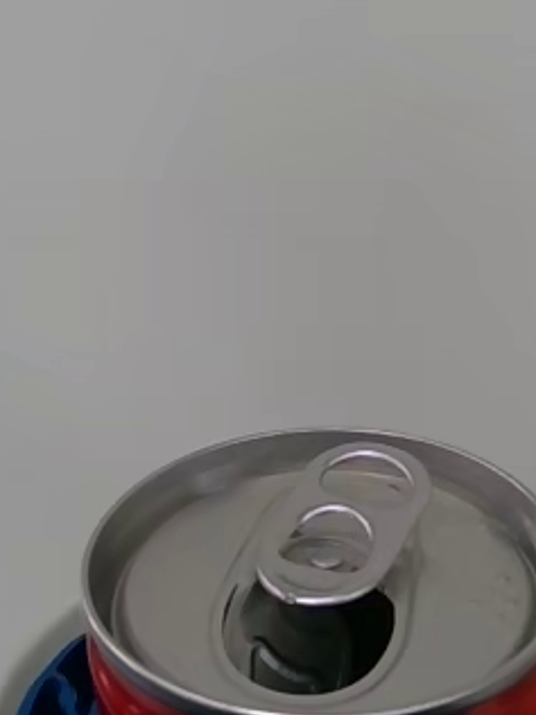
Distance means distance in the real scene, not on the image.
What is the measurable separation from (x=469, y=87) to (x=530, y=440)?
0.131 meters

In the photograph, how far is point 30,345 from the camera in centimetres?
43.9

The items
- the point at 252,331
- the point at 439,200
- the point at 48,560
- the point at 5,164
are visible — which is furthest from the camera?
the point at 48,560

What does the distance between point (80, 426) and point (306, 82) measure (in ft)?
0.687

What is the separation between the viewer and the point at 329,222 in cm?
33.3

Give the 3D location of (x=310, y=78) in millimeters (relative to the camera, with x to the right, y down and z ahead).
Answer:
(16, -101, 318)

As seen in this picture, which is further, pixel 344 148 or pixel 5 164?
pixel 5 164

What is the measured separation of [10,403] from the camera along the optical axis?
0.463 m

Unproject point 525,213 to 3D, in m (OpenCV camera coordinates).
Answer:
(0.088, -0.049, 0.297)

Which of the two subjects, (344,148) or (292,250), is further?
(292,250)

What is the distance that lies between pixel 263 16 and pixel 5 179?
0.154 metres

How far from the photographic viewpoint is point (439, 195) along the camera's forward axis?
0.309 meters

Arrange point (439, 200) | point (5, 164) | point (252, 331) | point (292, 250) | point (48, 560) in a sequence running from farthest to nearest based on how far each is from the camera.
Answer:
point (48, 560) → point (5, 164) → point (252, 331) → point (292, 250) → point (439, 200)

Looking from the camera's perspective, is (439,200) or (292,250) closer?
(439,200)

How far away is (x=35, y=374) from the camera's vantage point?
1.458ft

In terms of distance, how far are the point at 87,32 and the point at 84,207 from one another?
0.240 feet

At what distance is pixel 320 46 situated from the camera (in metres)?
0.312

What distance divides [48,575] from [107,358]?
15.9cm

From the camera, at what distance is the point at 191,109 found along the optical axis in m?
0.347

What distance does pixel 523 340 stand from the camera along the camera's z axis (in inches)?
12.40

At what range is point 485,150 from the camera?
0.971ft

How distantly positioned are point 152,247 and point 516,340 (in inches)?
6.20

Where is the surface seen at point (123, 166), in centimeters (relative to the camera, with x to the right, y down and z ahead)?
(-6.0, -8.0, 37.3)
